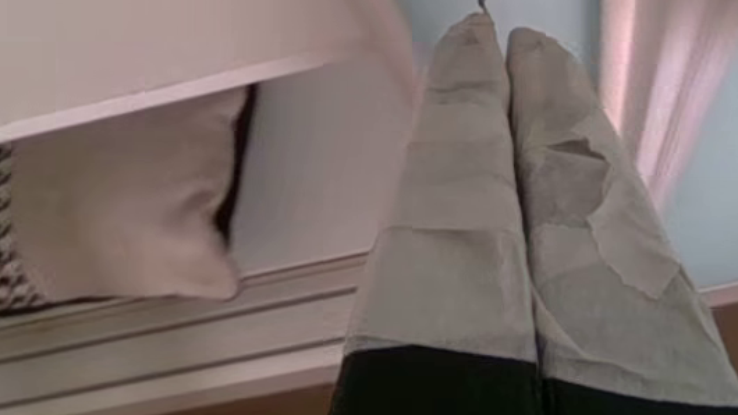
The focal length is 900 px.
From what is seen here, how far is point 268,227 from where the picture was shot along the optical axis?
886 mm

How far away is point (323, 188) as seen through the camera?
877 mm

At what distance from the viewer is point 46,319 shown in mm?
932

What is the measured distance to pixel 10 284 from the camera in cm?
79.9

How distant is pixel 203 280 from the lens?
2.408 feet

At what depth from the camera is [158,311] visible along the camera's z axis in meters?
0.906

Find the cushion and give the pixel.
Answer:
(24,231)

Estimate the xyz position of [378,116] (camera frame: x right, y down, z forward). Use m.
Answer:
(0.010, -0.091, 0.870)

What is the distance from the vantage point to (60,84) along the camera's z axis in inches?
16.04

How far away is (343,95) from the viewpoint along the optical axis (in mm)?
885
